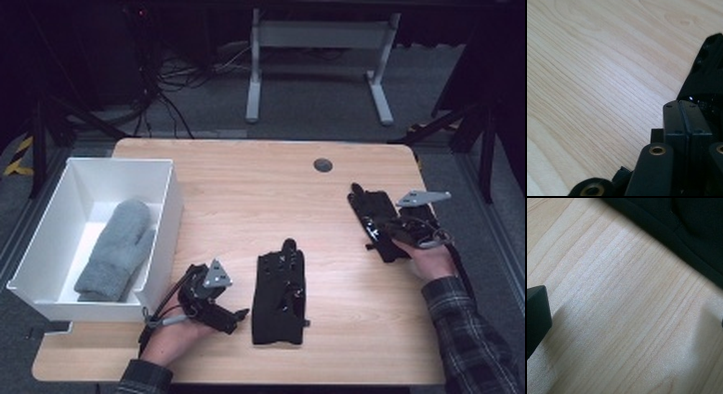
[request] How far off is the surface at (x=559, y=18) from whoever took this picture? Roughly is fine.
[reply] 0.23 m.
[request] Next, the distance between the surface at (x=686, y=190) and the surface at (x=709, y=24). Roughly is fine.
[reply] 0.17 m.
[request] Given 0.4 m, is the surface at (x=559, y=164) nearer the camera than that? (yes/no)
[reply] Yes.
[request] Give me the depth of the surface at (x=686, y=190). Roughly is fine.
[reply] 0.08 m.
